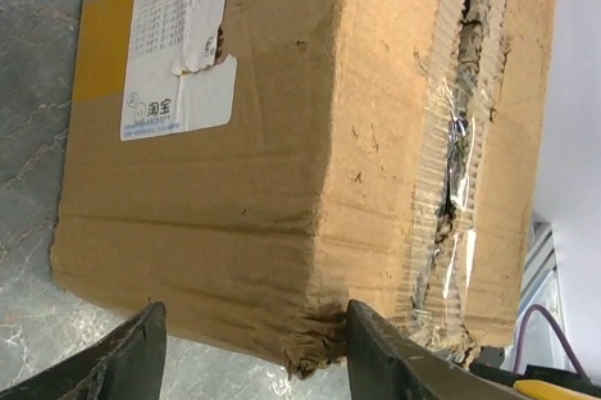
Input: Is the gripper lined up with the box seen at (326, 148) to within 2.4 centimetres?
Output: nope
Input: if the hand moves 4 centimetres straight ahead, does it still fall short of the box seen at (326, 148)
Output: nope
